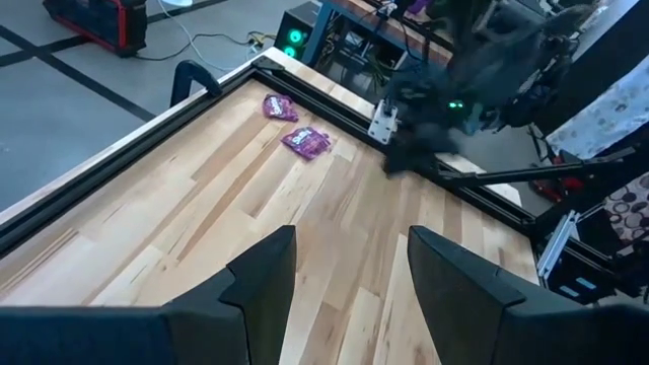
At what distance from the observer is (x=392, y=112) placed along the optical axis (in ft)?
2.756

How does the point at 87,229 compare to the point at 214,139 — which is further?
the point at 214,139

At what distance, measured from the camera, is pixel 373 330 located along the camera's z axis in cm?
43.8

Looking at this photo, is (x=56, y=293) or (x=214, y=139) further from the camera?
(x=214, y=139)

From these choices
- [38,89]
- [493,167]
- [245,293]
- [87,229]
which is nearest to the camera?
[245,293]

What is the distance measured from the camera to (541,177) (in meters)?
0.651

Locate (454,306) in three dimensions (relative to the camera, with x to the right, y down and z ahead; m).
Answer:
(0.030, 0.028, 0.076)

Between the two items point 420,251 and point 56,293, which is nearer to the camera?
point 420,251

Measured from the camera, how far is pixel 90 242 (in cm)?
36.6

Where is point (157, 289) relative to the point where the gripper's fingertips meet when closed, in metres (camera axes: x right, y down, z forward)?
(-0.198, 0.097, 0.254)

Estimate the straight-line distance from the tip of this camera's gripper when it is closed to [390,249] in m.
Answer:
0.459

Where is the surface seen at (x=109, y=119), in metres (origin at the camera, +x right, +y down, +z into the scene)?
(-1.082, -0.330, 1.618)

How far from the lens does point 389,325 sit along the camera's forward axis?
1.483 ft

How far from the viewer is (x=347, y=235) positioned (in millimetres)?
531

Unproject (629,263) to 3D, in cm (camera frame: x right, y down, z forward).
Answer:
(68.8, 17.7, 74.0)

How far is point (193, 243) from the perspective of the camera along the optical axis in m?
0.416

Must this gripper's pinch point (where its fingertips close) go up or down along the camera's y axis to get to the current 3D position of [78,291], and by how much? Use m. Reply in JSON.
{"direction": "down", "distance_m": 0.089}

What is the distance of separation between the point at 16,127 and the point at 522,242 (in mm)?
1920

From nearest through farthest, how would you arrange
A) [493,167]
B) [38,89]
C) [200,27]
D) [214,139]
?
[214,139] → [38,89] → [200,27] → [493,167]

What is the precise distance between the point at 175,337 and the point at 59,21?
104.44 inches

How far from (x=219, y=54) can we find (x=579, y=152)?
3.422 meters

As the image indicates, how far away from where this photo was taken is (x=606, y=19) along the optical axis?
3.311 m

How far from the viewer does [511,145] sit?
10.951ft

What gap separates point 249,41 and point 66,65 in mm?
1392

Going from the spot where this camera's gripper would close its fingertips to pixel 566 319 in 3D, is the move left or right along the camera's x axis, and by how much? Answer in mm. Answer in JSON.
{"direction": "right", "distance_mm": 24}

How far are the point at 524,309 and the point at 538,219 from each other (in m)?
0.802

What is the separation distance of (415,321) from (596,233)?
2785 mm
